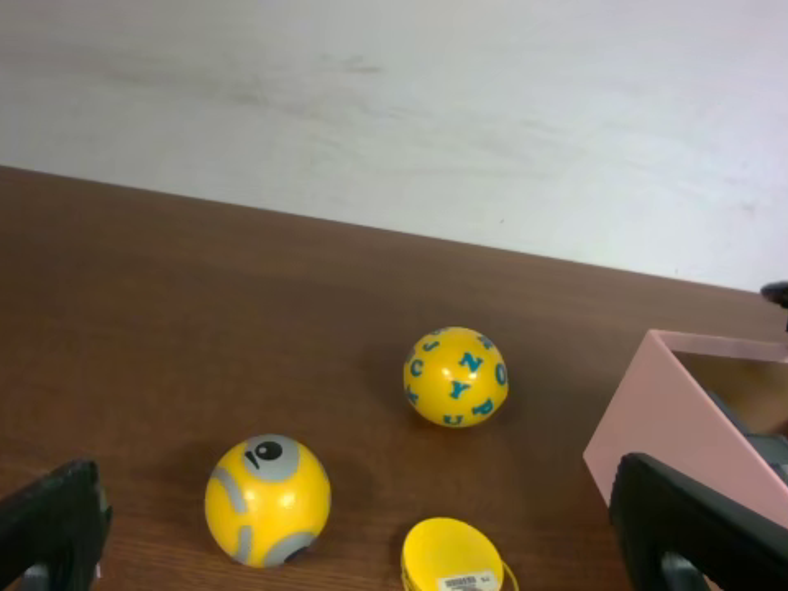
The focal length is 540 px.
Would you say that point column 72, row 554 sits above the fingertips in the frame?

no

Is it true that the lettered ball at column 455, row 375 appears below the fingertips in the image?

no

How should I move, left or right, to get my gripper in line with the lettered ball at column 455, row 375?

right

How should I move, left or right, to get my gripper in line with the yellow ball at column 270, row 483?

left

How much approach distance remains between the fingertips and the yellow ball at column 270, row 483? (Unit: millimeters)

about 98 mm

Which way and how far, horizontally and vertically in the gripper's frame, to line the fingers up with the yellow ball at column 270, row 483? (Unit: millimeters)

40 mm to the left, then 100 mm down

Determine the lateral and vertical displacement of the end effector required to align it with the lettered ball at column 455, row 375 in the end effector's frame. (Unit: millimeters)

54 mm to the right, then 110 mm down

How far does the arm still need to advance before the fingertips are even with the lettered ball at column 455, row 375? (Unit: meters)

about 0.195 m

